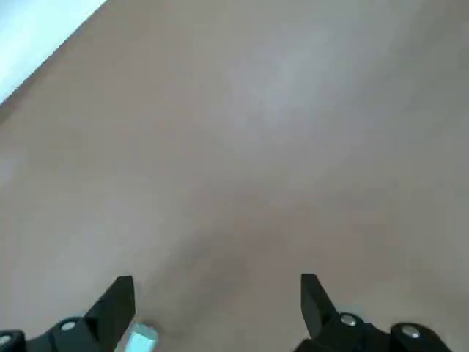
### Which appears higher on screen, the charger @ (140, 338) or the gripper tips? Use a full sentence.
In the frame, the gripper tips appear higher than the charger @ (140, 338).

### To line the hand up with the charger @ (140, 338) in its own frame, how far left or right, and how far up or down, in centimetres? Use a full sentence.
To line the gripper up with the charger @ (140, 338) in its own frame, it should move 16.2 centimetres left and 27.2 centimetres down.

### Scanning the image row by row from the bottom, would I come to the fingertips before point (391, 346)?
No.

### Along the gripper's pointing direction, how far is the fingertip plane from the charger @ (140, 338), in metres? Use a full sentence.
Along the tool axis, the charger @ (140, 338) sits beyond the tool tip by 0.317 metres.

